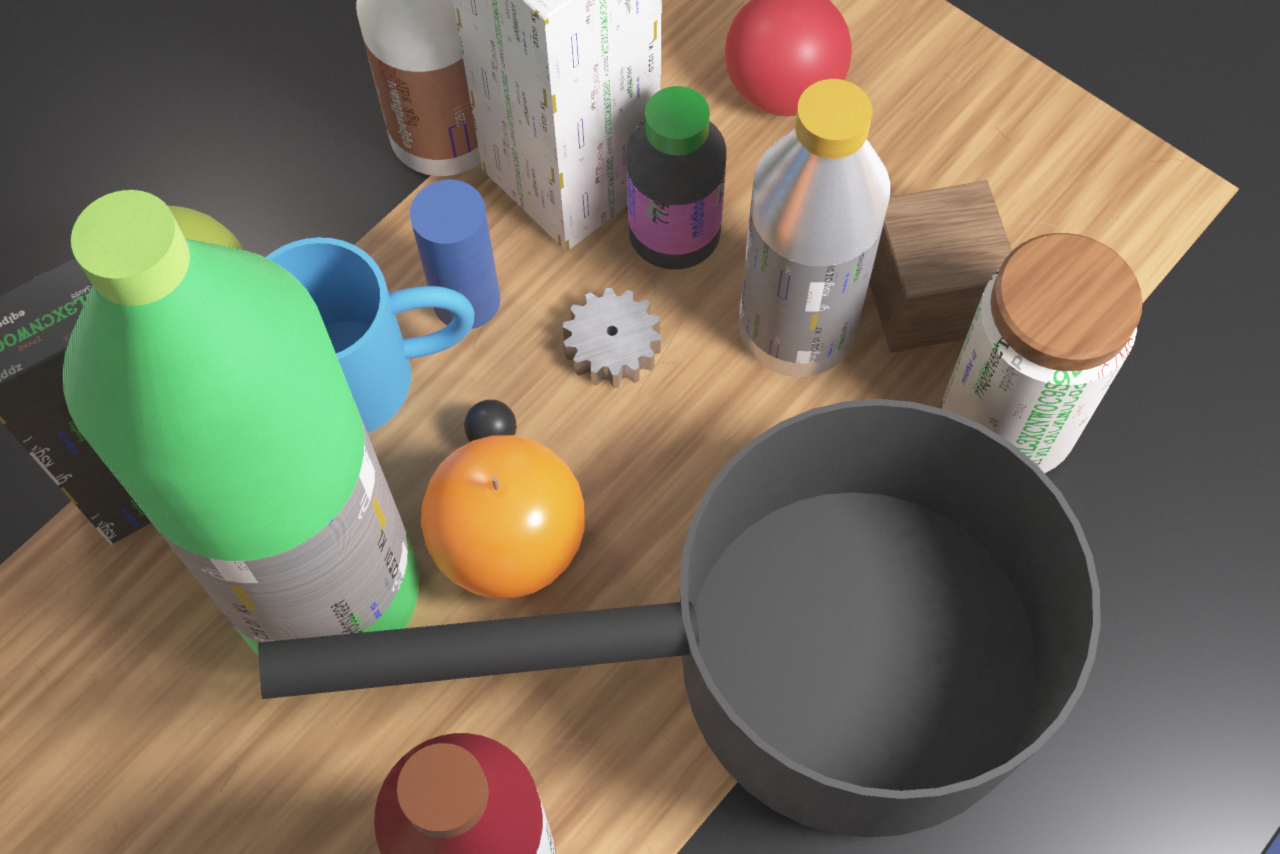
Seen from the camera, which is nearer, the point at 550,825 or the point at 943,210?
the point at 550,825

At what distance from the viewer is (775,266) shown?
27.41 inches

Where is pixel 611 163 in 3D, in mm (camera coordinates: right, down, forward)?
(-14, -131, 777)

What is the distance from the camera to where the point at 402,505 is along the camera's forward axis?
753mm

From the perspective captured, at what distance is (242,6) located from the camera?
34.79 inches

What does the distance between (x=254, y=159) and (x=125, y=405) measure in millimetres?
377

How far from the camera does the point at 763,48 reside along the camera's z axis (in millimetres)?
795

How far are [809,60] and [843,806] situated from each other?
377mm

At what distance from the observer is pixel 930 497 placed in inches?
28.92

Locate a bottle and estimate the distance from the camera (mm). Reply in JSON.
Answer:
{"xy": [461, 801], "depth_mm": 532}

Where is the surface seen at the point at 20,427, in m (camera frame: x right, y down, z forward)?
(-0.249, 0.000, 0.629)

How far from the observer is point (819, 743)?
699mm

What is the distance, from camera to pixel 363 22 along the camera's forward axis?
2.441ft

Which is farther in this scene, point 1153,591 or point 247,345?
point 1153,591

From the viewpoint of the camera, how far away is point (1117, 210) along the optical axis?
0.820 meters

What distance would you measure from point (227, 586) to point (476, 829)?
0.142m

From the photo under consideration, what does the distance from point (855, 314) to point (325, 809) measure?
33.3cm

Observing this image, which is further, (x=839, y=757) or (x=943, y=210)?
(x=943, y=210)
